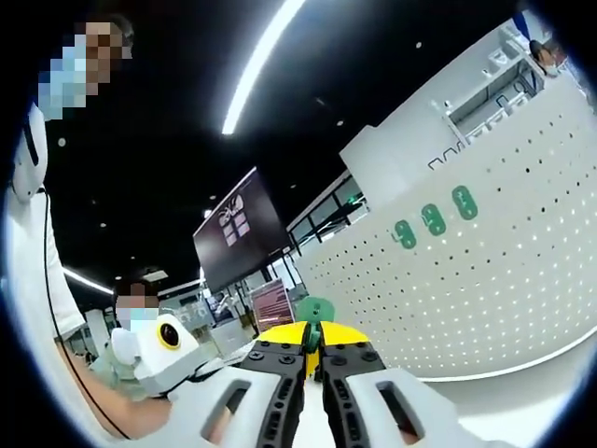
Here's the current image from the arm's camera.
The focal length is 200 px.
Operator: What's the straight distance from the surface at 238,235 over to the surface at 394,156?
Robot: Somewhere around 251.1 cm.
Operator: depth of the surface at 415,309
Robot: It's 27.6 cm away.
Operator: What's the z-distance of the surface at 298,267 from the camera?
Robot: Around 50.9 cm.
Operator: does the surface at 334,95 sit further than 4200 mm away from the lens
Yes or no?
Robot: no
